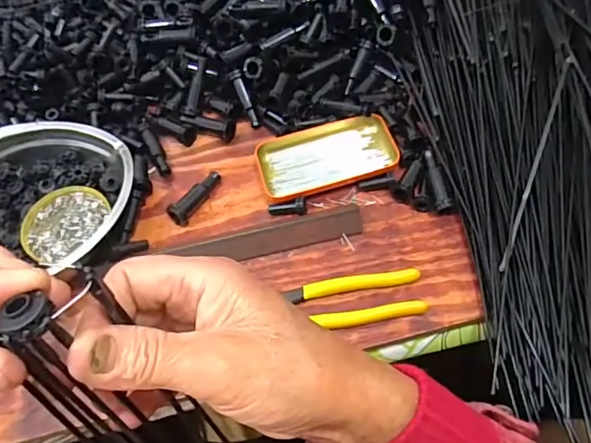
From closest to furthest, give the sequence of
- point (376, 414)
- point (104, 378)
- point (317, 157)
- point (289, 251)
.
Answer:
point (104, 378) → point (376, 414) → point (289, 251) → point (317, 157)

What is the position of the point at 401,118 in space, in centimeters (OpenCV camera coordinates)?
(11.7, -11.3, 57.3)

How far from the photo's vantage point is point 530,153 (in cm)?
49.3

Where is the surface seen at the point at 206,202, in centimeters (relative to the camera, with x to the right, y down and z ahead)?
(-9.4, -2.0, 56.1)

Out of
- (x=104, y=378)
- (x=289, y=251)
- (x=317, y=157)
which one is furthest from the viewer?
(x=317, y=157)

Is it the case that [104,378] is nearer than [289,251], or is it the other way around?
[104,378]

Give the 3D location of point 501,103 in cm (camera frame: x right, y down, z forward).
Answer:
(21.2, -12.1, 53.0)

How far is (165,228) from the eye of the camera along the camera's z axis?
0.550 metres

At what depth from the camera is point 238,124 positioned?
61.4 centimetres

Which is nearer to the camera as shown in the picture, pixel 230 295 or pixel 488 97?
pixel 230 295

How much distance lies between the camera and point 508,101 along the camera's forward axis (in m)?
0.528

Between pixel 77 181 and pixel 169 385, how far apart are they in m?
0.398

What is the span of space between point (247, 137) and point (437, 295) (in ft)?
0.931

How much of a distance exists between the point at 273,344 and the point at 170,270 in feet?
0.186

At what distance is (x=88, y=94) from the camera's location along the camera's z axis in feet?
1.981

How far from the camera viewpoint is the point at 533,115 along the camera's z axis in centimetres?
51.0

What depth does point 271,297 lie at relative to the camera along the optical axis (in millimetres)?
237

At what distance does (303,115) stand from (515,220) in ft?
0.859

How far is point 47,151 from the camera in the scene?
22.38 inches

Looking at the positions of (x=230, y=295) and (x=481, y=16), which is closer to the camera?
(x=230, y=295)

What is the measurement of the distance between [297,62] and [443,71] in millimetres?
167

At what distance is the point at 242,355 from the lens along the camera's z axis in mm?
214

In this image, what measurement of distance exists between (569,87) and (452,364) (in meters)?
0.305
